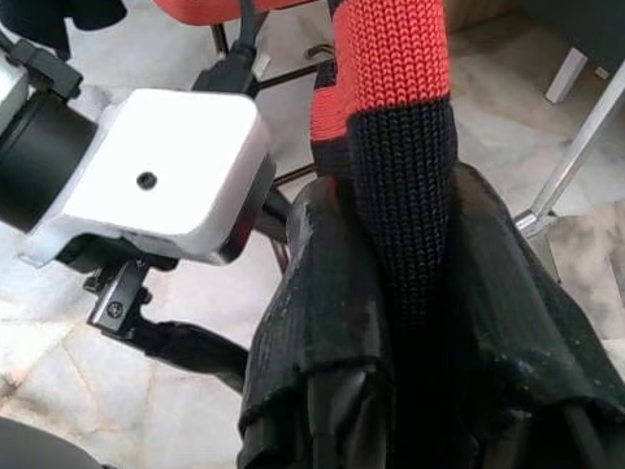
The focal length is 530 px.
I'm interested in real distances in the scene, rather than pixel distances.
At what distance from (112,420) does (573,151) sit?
0.792 meters

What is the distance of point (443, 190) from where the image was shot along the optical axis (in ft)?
0.214

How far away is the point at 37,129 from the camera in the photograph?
0.183 m

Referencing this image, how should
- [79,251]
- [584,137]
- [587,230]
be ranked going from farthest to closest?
[587,230] > [584,137] > [79,251]

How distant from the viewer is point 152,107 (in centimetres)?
16.8

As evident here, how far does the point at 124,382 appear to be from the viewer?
0.871m

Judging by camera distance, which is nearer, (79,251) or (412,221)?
(412,221)

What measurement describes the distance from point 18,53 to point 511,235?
18.6cm

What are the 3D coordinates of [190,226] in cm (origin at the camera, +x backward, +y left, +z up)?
(-14.3, 3.3, 0.2)

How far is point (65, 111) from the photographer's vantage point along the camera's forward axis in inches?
7.63

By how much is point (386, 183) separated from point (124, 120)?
131mm

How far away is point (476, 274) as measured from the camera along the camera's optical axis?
0.060 meters

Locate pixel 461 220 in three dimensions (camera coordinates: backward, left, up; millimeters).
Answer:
(-69, -20, 2)

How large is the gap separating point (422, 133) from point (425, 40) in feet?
0.036

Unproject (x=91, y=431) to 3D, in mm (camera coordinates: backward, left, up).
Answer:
(-827, 343, -308)

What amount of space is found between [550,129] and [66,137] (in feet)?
4.316

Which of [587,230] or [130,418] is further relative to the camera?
[587,230]

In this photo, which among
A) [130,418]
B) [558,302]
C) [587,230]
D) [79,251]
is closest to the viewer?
[558,302]

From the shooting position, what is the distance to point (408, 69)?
0.061m

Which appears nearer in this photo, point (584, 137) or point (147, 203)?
point (147, 203)

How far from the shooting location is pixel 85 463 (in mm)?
424

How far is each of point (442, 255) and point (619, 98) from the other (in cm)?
72.1

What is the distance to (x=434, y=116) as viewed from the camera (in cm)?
6.2
